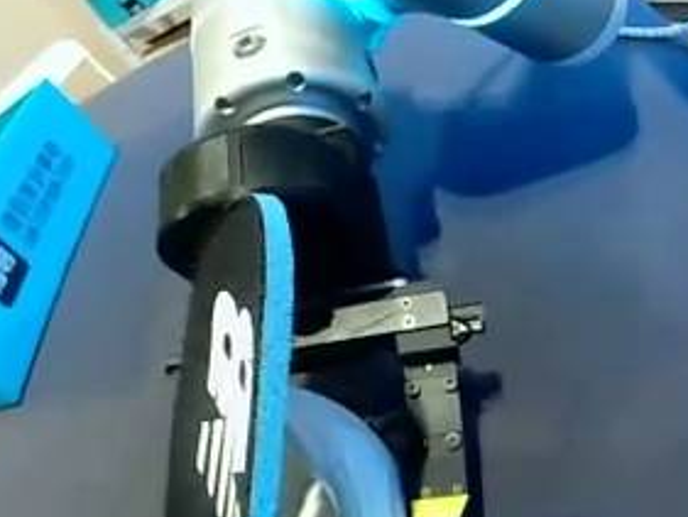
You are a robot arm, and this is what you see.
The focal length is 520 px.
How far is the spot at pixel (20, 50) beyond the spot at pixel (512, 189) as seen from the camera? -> Around 1720mm.
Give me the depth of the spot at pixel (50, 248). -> Around 456mm.
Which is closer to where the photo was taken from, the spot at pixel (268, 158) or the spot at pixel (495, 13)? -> The spot at pixel (268, 158).
